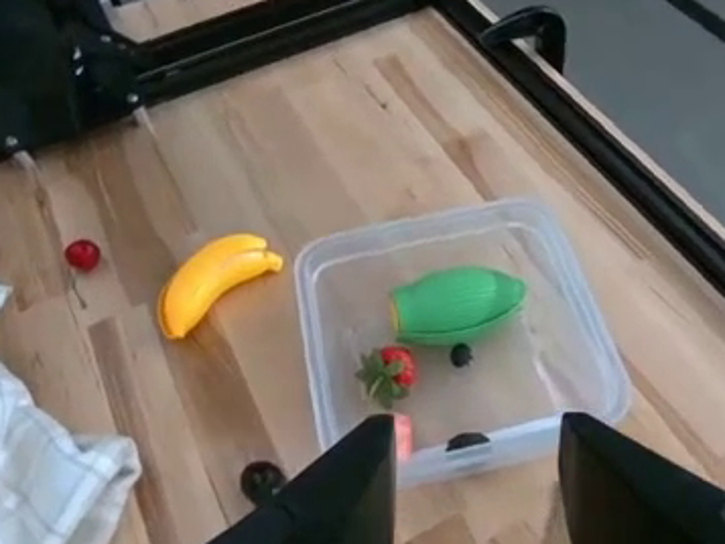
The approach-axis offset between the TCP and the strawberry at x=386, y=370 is 28 cm.
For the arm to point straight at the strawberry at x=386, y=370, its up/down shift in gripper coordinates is 11 cm down.
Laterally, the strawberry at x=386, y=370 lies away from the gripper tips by 3 cm to the left.
